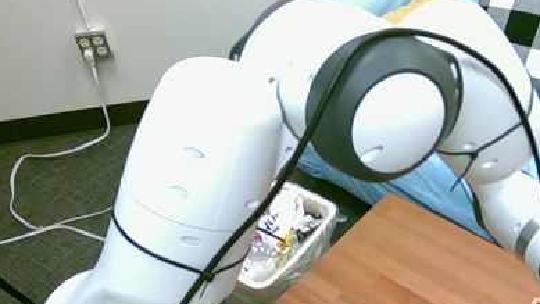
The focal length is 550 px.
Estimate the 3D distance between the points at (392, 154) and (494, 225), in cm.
39.6
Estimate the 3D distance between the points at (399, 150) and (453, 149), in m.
0.147
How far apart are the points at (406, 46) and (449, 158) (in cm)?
17.4
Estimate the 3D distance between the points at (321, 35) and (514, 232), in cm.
41.1
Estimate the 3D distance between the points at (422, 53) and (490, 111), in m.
0.115
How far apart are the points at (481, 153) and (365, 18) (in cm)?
16.9
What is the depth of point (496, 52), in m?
0.440
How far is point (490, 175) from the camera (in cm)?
51.9
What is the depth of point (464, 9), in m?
0.436
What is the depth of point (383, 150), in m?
0.365
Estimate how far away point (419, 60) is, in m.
0.361
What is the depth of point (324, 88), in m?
0.361
